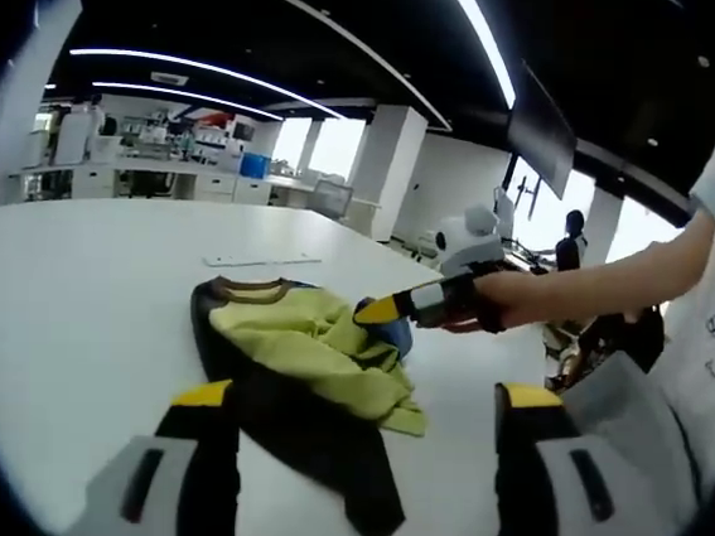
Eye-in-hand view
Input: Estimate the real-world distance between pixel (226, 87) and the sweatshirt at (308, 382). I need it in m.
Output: 6.96 meters
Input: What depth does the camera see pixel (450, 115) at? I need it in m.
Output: 4.09 meters
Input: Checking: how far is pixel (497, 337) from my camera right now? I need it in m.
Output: 0.54 meters
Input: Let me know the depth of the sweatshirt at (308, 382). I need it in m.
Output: 0.24 meters
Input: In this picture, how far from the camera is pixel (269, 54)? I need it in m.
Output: 3.17 meters
